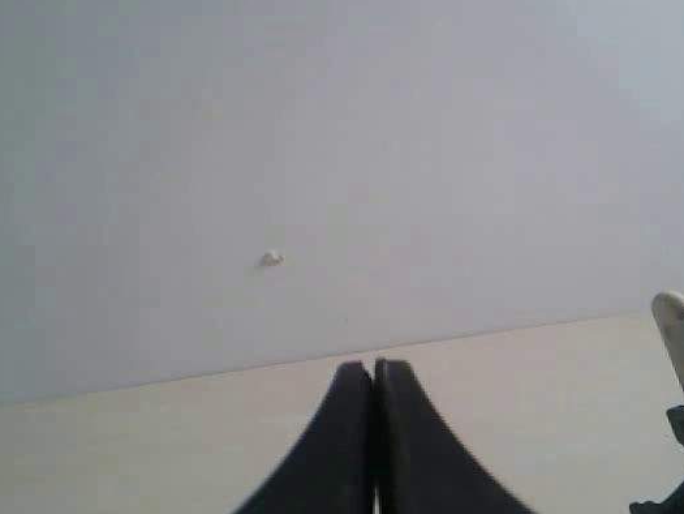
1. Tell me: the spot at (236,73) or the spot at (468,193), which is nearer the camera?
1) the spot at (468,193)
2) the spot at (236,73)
2
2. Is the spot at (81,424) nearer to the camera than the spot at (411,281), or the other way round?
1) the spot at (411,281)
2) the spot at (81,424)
2
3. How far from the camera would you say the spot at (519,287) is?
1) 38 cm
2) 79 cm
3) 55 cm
2
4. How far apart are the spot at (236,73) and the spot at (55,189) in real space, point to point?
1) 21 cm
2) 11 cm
1
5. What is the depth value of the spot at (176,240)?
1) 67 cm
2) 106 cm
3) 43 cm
1
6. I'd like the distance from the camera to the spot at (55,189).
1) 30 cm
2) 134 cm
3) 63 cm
3
